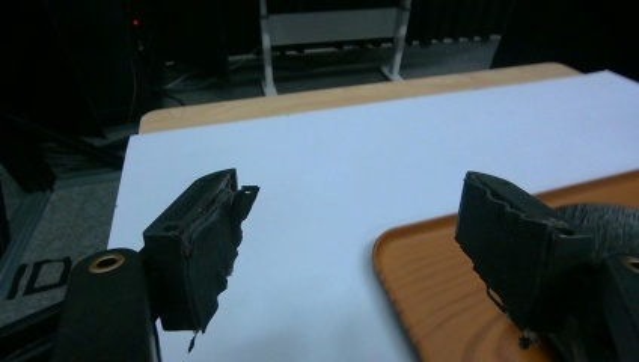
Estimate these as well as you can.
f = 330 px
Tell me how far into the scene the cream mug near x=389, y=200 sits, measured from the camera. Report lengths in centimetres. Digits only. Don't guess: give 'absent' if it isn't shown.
absent
How far from the camera would you say point x=275, y=116 is, in centimetres? Digits only.
48
Find how much deeper point x=106, y=110 is than point x=446, y=343 in this image. Report lengths in centimetres. Digits only.
111
Find the tray. Give the pixel, then the depth in centimetres. Don't guess: give 'absent' if it isn't shown.
x=422, y=279, 26 cm
